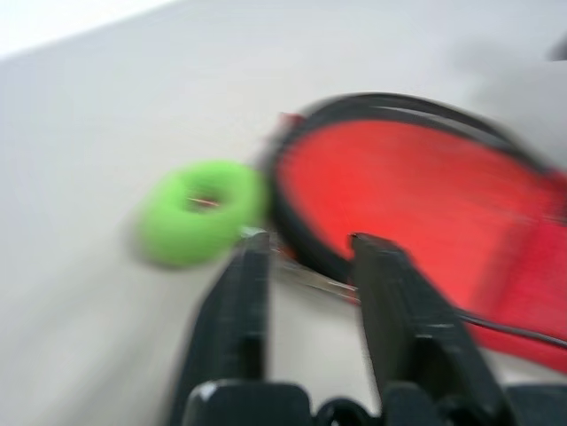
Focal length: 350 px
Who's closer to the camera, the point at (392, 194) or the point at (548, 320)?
point at (548, 320)
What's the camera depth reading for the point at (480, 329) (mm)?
146
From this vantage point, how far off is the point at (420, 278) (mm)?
76
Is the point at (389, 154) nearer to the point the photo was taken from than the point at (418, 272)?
no
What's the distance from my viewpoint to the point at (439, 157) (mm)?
230
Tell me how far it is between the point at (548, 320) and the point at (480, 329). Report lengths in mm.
38
